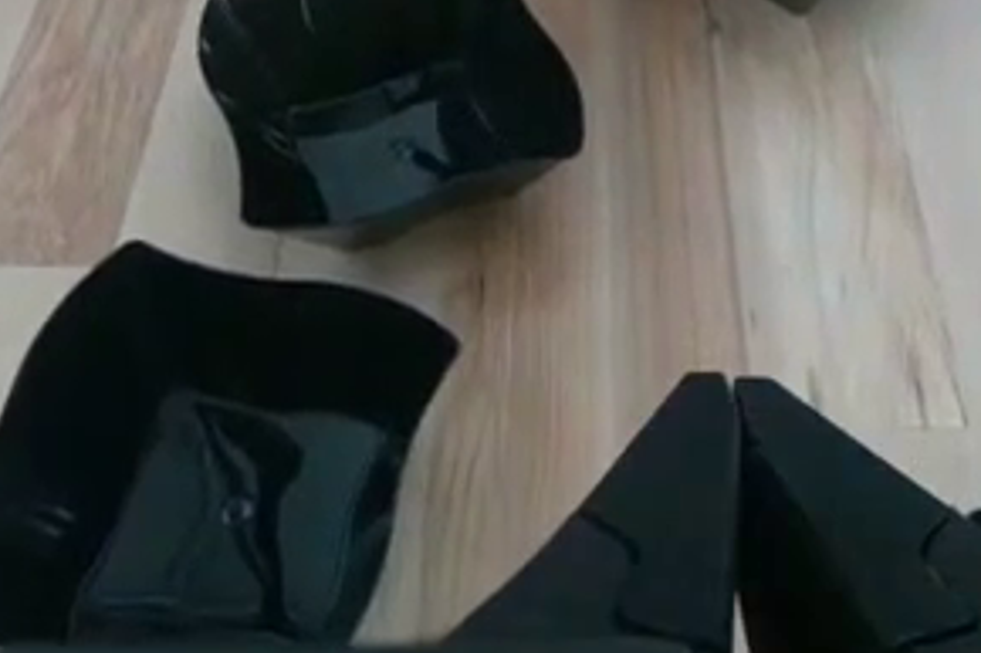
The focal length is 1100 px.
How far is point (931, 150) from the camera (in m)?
0.324
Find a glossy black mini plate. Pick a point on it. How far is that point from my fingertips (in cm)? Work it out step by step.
Where the fingertips would meet: at (730, 420), depth ~ 10.9 cm
Glossy black mini plate: at (390, 76), depth ~ 32.5 cm
Forward = object depth - fingertip depth = 32.5 - 10.9 = 21.6 cm
Right of the fingertips ~ -8.0 cm
Down from the fingertips ~ -6.5 cm
Straight-line distance = sqrt(forward**2 + right**2 + down**2) = sqrt(21.6**2 + (-8.0)**2 + (-6.5)**2) = 23.9 cm
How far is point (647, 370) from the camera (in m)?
0.277
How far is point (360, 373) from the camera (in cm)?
25.5
